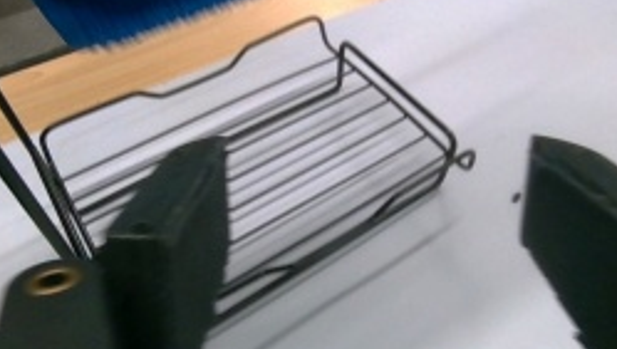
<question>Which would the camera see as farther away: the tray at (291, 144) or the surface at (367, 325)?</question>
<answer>the tray at (291, 144)</answer>
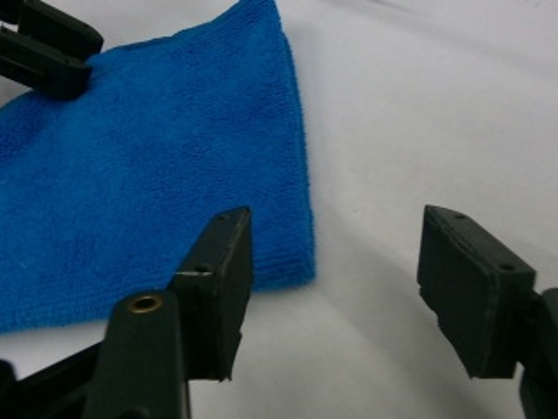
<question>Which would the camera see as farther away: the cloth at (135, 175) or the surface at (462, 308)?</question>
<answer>the cloth at (135, 175)</answer>
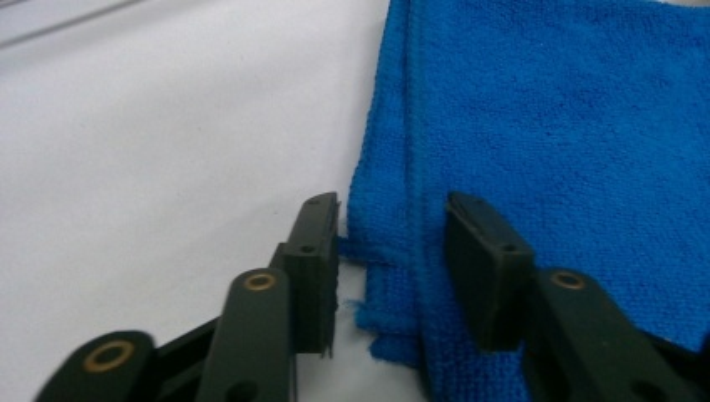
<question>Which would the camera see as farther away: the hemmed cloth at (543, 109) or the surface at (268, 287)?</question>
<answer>the hemmed cloth at (543, 109)</answer>
